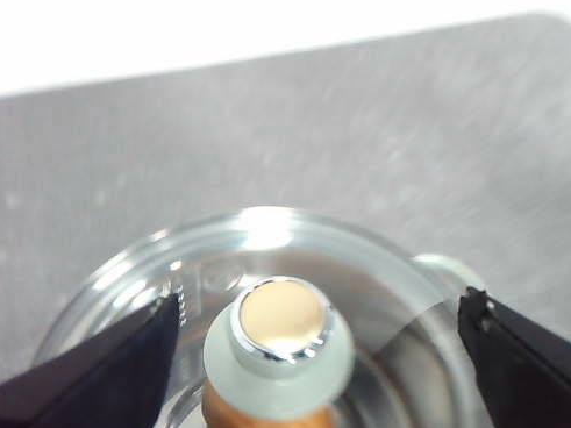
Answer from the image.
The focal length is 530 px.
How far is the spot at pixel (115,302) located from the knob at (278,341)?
about 12.2 cm

